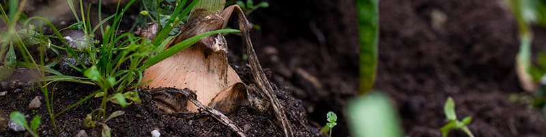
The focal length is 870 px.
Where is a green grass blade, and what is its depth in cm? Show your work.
Location: (181, 46)
Endpoints: (141, 67), (239, 30)
Span in the image = √((239 − 141)² + (67 − 30)²) = 105 px
Actual span ≈ 7.0 cm
Distance from the camera = focal length × actual span / span in the image = 870 × 7.0 / 105 = 58.0 cm
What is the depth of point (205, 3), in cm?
63.4
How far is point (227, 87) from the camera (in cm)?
63.4
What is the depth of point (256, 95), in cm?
64.6
